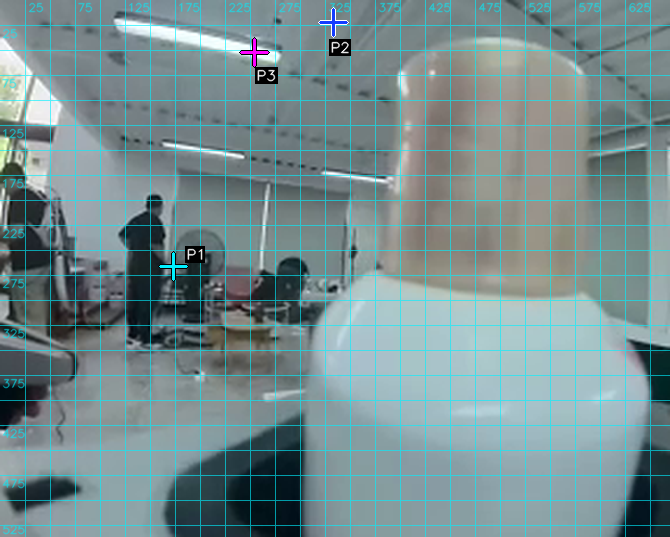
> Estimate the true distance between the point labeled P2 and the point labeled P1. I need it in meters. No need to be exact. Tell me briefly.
About 4.6 m apart.
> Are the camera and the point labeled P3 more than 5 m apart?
nope
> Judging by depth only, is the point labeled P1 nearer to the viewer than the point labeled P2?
nope
